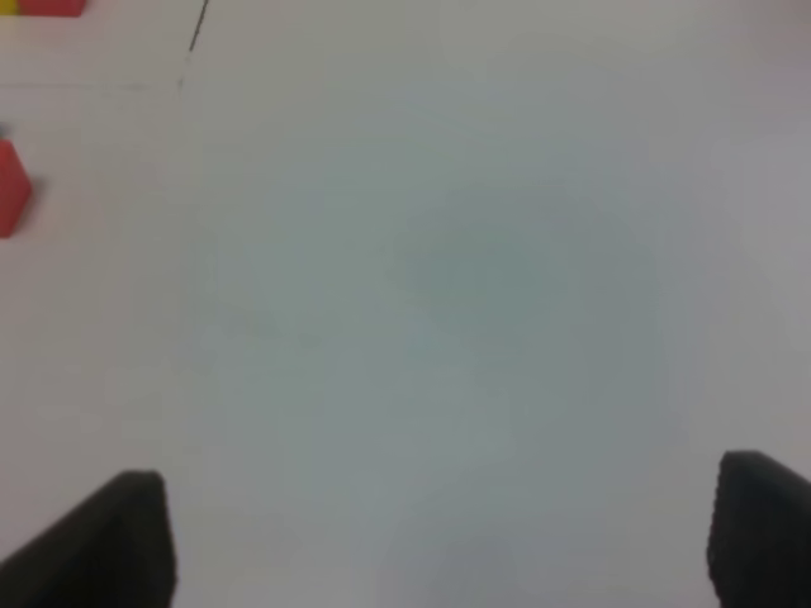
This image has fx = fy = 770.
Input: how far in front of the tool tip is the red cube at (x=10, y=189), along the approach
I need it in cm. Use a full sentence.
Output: The approach depth from the fingertips to the red cube at (x=10, y=189) is about 33.5 cm.
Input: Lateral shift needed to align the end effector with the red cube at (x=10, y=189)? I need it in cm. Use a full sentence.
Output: The lateral offset of the red cube at (x=10, y=189) from the gripper fingertips is 21.5 cm left.
